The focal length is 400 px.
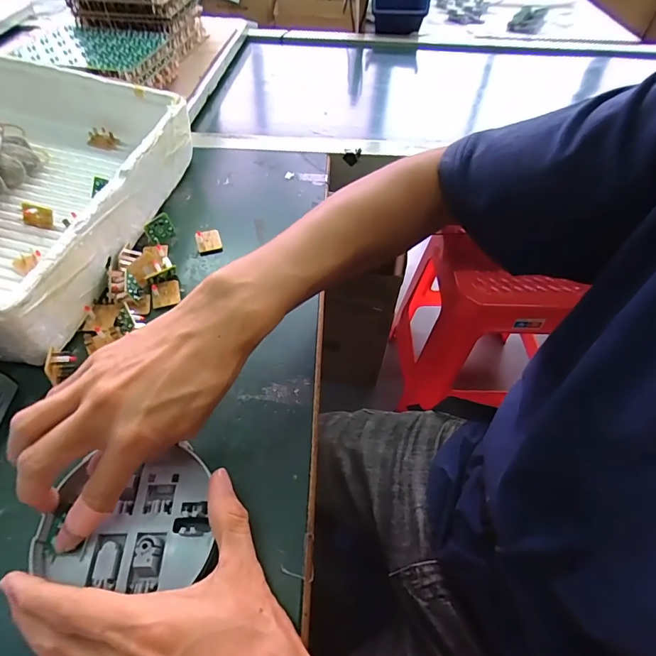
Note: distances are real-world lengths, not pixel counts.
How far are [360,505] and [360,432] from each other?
0.298ft

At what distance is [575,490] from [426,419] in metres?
0.267

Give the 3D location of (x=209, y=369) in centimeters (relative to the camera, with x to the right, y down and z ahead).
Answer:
(-7.1, 2.5, 23.8)

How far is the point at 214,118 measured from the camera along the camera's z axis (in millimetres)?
656

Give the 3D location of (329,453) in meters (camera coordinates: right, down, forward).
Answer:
(0.001, 0.170, 0.538)

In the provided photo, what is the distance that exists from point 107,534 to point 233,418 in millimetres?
106

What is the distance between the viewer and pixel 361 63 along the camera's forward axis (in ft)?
2.807

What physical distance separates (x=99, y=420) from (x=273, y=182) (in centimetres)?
36.7

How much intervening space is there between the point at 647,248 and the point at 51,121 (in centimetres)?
62.0

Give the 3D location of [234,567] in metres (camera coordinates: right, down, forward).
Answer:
(-0.051, 0.130, 0.216)

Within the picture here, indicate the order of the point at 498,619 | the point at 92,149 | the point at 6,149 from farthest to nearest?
the point at 92,149 → the point at 6,149 → the point at 498,619

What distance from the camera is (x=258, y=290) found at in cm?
25.7

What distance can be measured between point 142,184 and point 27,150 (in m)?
0.148

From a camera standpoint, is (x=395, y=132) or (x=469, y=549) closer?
(x=469, y=549)

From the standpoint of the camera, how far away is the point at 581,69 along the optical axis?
0.907 m

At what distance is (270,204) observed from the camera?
469 millimetres

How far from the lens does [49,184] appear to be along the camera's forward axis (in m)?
0.426

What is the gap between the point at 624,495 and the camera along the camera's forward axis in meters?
0.244

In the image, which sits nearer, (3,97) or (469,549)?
(469,549)

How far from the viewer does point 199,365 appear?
0.774ft

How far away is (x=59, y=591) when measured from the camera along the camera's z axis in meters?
0.195

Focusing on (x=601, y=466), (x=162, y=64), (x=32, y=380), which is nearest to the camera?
(x=601, y=466)

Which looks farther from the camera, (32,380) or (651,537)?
(32,380)
